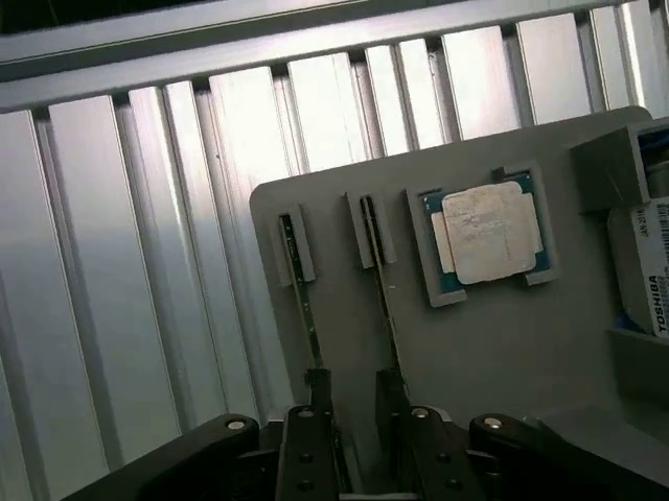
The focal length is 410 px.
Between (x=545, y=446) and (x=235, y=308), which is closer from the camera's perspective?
(x=545, y=446)

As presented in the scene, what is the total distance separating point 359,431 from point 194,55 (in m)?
0.203

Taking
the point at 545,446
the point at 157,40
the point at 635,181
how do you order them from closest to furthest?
1. the point at 545,446
2. the point at 635,181
3. the point at 157,40

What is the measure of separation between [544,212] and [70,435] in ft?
0.833

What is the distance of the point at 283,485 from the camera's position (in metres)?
0.074

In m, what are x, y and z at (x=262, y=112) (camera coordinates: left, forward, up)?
(0.035, 0.204, 0.071)

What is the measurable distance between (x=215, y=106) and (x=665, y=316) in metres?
0.226

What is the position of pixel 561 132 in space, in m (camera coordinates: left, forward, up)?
(-0.114, 0.204, 0.062)

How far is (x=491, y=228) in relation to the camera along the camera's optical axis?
188 millimetres

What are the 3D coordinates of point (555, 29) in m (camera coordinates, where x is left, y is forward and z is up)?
(-0.114, 0.209, 0.116)

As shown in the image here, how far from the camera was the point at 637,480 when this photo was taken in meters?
0.076

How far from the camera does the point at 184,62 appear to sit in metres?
0.202

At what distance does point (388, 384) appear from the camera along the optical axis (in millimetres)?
136

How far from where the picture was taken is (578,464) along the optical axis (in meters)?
0.081

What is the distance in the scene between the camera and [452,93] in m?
0.208

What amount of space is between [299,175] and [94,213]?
4.06 inches

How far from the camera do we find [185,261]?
204mm

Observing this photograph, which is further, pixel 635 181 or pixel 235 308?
pixel 235 308

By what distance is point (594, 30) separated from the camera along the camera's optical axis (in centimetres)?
21.0

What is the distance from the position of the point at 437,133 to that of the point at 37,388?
23.6cm

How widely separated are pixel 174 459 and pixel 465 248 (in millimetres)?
147

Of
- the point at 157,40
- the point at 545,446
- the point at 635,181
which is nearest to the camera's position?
the point at 545,446

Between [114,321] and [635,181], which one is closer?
[635,181]
